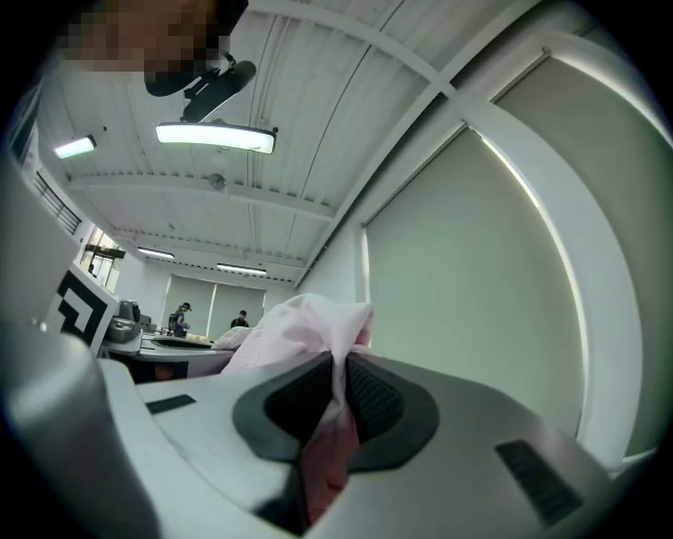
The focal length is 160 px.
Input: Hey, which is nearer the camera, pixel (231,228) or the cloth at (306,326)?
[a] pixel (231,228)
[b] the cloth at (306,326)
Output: b
